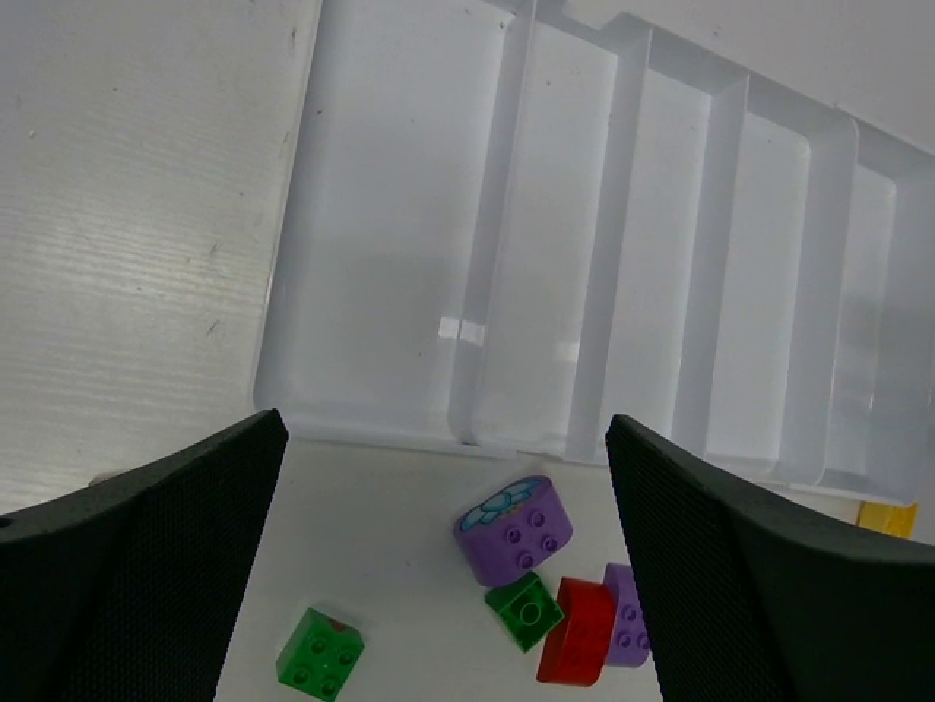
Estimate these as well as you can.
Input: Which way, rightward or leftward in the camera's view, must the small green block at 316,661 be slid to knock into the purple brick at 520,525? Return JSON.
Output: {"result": "rightward"}
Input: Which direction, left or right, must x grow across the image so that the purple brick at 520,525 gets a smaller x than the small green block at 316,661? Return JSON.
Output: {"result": "left"}
